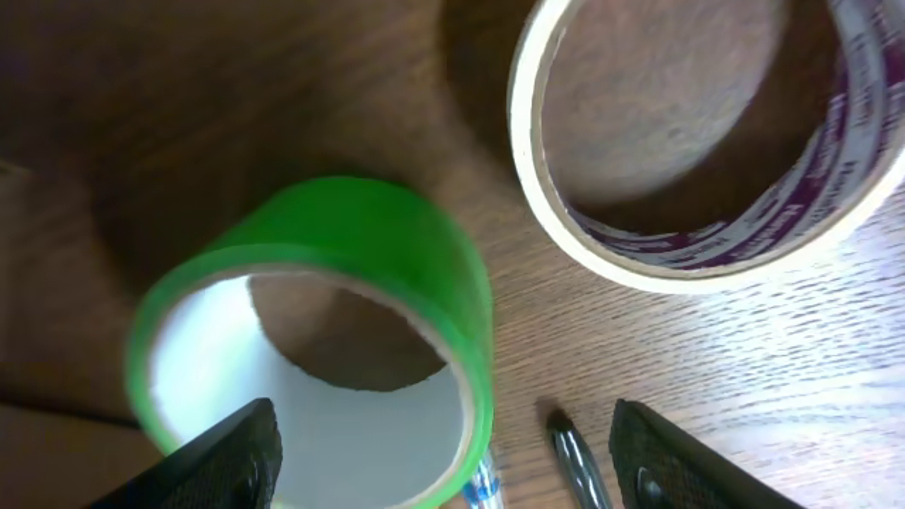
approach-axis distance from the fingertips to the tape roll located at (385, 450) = 3.3 cm
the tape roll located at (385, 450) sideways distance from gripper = 2.0 cm left
